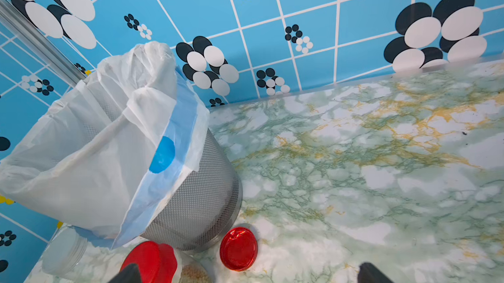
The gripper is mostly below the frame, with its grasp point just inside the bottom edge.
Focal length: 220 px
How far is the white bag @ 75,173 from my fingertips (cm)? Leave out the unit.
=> 19.5
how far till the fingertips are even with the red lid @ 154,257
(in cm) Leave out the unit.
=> 12.9
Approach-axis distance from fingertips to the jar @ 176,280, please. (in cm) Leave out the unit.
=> 12.1
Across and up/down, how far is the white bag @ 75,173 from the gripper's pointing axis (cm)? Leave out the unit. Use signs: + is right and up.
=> [-15.7, -2.4]
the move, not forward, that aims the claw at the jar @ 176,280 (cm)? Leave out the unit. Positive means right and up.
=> [-8.7, -17.9]
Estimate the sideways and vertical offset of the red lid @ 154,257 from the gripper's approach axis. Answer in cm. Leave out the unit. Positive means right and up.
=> [-11.3, -15.0]
